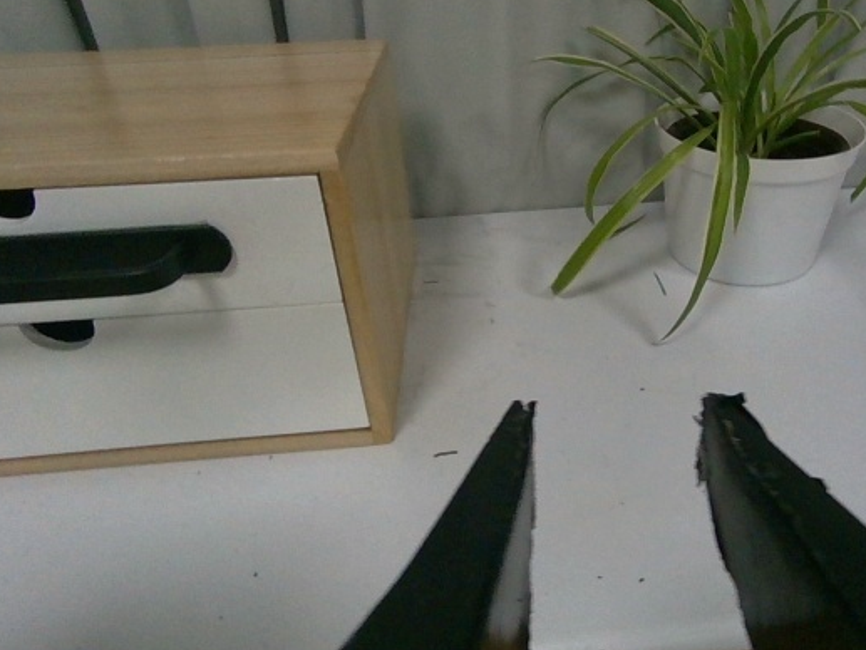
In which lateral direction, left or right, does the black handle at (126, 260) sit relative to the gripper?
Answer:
Left.
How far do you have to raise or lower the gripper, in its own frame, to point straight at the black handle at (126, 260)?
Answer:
Down by 9.6 centimetres.
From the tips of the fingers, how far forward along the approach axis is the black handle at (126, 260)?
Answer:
Roughly 21.1 centimetres.
